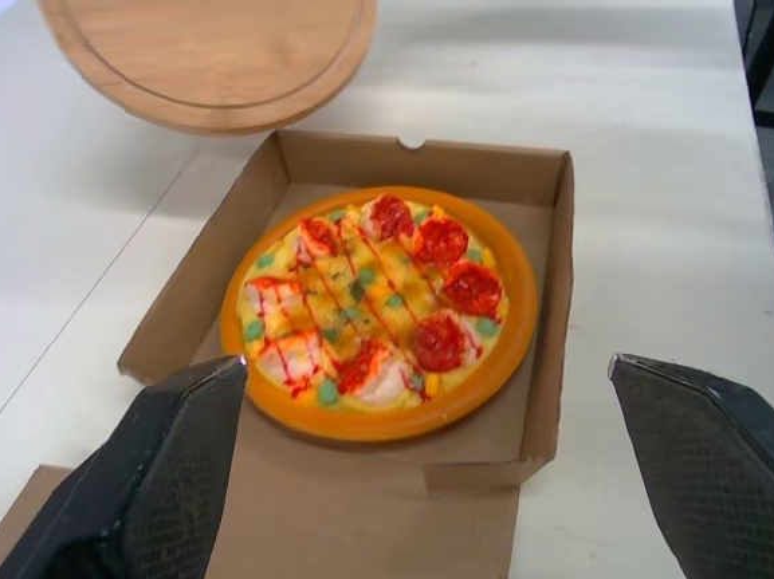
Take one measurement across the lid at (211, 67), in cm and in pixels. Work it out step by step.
Actual size ≈ 15.7 cm
Edge pixels: (77, 67), (357, 67)
Apparent size = 357 - 77 = 280 px
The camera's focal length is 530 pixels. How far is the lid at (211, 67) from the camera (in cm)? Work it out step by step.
Distance from the camera = focal length × actual size / apparent size = 530 × 15.7 / 280 = 29.7 cm
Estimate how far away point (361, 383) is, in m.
0.25
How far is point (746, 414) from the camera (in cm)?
6.9
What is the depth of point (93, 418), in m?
0.28
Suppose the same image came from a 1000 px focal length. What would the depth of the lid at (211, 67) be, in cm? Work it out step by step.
Distance from the camera = focal length × actual size / apparent size = 1000 × 15.7 / 280 = 56.1 cm
